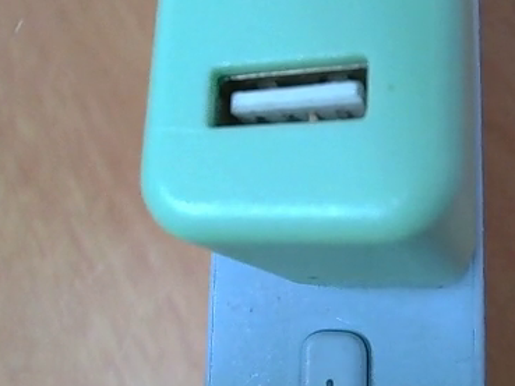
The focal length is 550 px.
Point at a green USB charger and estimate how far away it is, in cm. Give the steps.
Pixel: (309, 155)
Edges: (150, 96), (472, 96)
Apparent size = 472 - 150 = 322 px
Real size ≈ 2.5 cm
Distance from the camera = focal length × real size / apparent size = 550 × 2.5 / 322 = 4.3 cm
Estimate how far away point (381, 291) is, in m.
0.08
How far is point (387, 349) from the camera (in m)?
0.08
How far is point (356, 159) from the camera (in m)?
0.04
